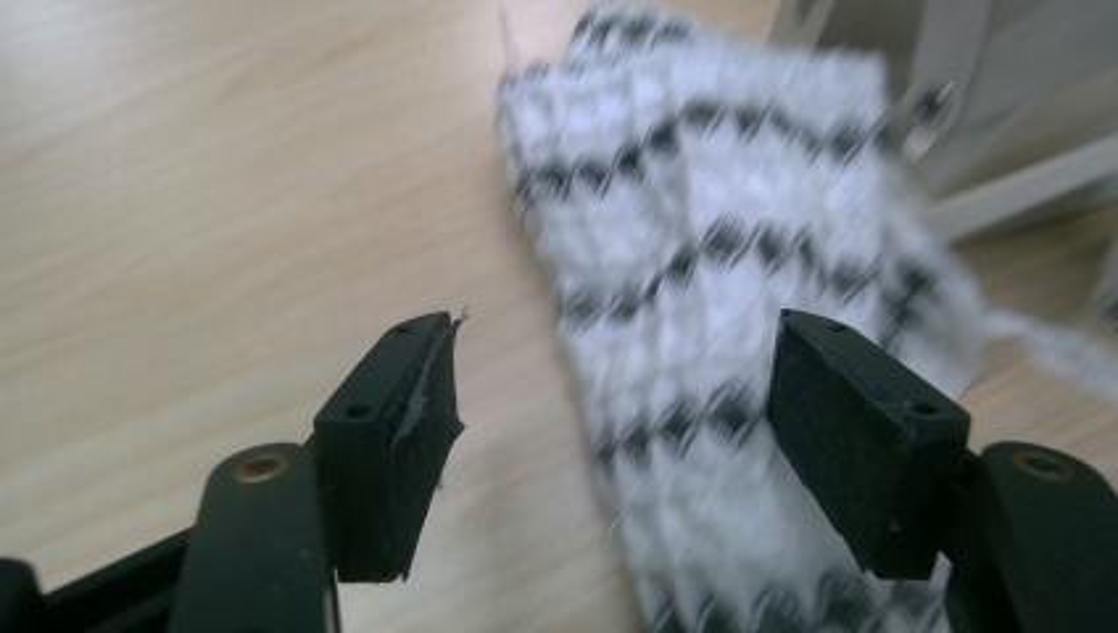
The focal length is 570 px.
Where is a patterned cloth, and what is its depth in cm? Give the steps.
Pixel: (715, 214)
Edges: (578, 374), (955, 263)
Size in the image = √((955 − 578)² + (374 − 263)²) = 393 px
True size ≈ 10.1 cm
Depth = focal length × true size ÷ size in the image = 570 × 10.1 ÷ 393 = 14.6 cm
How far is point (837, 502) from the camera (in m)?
0.081
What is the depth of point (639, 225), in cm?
15.1
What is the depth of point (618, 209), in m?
0.151
